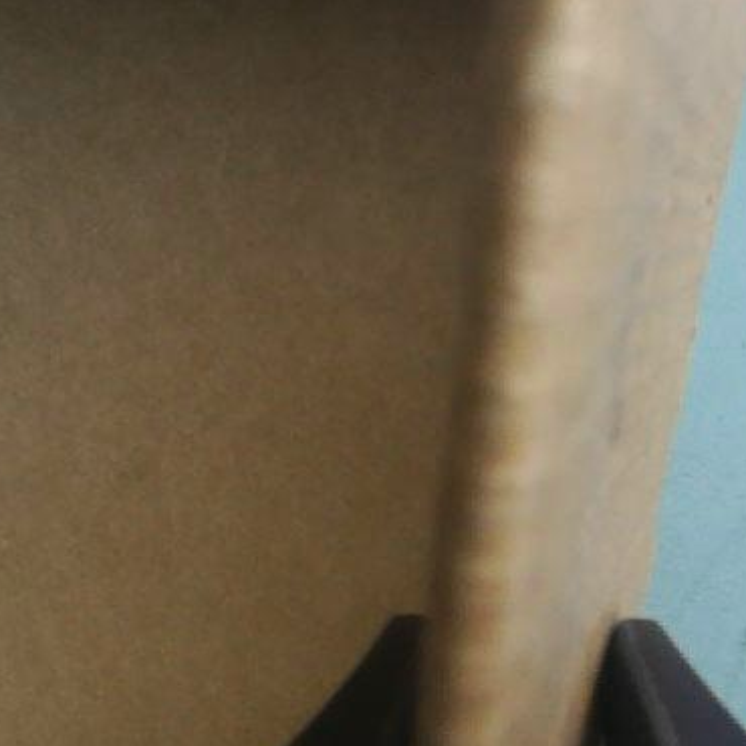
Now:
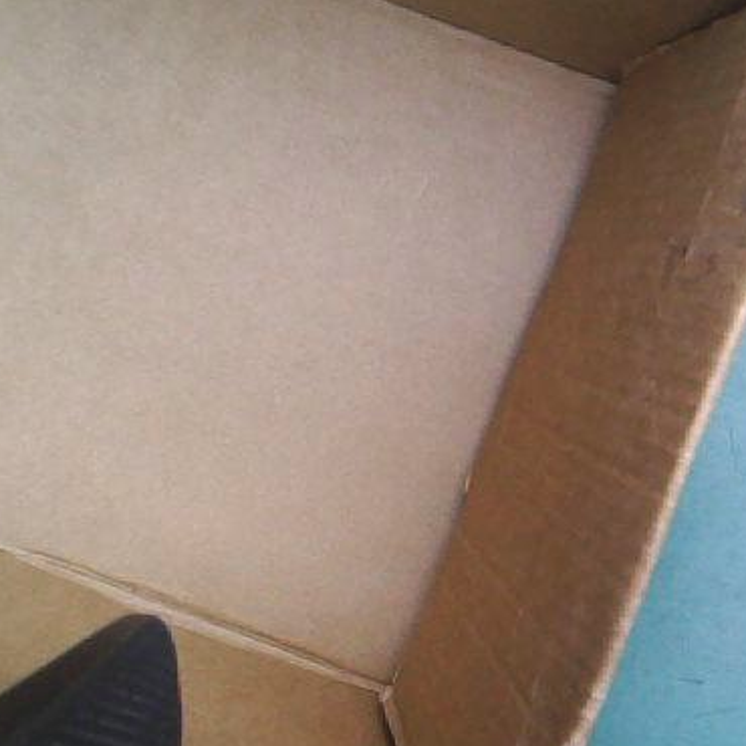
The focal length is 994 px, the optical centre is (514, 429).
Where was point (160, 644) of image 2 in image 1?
on the gripper
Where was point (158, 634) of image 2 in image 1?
on the gripper
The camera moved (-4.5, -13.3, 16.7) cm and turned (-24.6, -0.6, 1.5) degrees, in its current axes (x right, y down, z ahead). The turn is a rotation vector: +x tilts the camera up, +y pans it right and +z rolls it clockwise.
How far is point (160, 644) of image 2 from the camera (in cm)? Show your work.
In image 1: it moves with the camera, so can't triangulate
Estimated depth ~ 11.5 cm
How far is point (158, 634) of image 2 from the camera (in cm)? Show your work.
In image 1: it moves with the camera, so can't triangulate
Estimated depth ~ 11.4 cm
